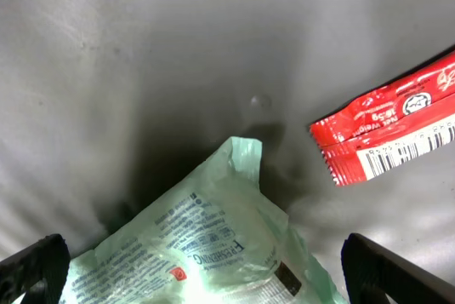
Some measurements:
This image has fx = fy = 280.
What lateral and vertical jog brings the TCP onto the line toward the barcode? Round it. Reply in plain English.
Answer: Shift 0.06m right and 0.03m up.
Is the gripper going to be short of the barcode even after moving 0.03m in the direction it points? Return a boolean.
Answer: False
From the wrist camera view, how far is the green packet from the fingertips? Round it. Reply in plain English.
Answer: Around 0.01m, I'd say.
